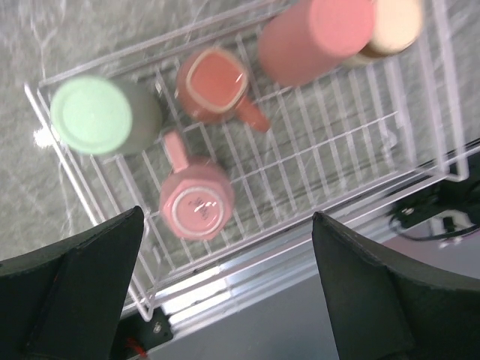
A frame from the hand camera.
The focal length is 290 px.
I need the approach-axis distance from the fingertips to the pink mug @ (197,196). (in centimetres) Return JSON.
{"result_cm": 7.9}

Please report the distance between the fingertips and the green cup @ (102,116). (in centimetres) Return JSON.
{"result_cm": 14.2}

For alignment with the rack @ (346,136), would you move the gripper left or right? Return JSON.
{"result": "right"}

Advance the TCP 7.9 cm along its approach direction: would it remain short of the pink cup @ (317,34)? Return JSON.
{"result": true}

